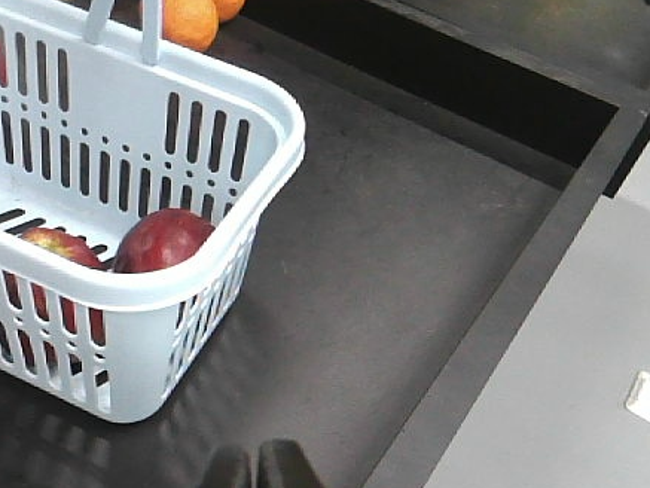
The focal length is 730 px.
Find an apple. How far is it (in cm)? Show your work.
Pixel: (168, 235)
Edges: (116, 254), (211, 223)
Apparent span = sqrt((211 - 116)^2 + (254 - 223)^2) = 100 px
Real span: about 6.4 cm
Distance from the camera = focal length * real span / apparent span = 730 * 6.4 / 100 = 46.7 cm
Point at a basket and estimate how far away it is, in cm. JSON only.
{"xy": [52, 113], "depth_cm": 50.5}
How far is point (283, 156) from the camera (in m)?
0.399
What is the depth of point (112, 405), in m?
0.423
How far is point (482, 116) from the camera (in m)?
0.717
